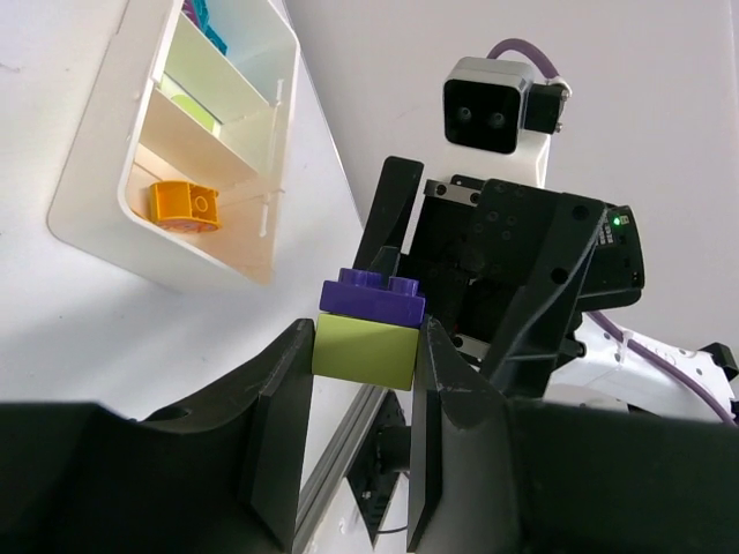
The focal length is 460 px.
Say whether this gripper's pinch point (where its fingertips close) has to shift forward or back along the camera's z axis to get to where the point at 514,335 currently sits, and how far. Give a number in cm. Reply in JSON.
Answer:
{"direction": "forward", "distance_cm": 3.6}

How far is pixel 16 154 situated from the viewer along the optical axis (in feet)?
0.977

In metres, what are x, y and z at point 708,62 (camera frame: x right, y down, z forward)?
(0.444, -0.286, 0.589)

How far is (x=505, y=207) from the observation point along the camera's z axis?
0.769 ft

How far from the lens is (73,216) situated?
29.0 cm

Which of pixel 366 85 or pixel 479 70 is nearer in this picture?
pixel 479 70

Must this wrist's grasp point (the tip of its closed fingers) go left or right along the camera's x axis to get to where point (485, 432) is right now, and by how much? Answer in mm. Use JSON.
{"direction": "right", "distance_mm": 16}

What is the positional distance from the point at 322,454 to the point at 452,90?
1.474ft

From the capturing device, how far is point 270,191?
409 mm

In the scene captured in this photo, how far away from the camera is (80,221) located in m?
0.288

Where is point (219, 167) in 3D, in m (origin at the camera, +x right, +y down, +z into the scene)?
(-0.136, -0.103, 0.411)

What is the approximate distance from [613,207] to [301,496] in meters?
0.422

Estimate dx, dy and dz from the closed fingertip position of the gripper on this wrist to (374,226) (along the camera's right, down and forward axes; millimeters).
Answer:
(9, -45, 85)

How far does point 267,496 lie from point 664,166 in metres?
0.752

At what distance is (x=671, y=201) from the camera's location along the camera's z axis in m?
0.667

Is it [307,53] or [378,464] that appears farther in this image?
[307,53]

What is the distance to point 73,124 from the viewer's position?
1.106ft

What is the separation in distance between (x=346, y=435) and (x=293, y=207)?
0.308 metres

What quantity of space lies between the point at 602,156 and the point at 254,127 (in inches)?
20.24

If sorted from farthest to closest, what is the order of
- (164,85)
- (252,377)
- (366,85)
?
(366,85) → (164,85) → (252,377)

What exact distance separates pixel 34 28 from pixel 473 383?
40.4cm

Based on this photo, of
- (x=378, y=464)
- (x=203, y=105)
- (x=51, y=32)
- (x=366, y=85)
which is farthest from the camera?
(x=366, y=85)

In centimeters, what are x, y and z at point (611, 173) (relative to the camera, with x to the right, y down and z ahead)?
(36.5, -16.2, 67.9)

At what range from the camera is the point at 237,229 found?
0.410 m

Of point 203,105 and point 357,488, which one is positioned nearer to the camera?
point 203,105

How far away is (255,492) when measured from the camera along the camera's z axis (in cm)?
7.7

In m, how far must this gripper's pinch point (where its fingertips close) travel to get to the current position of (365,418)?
0.517
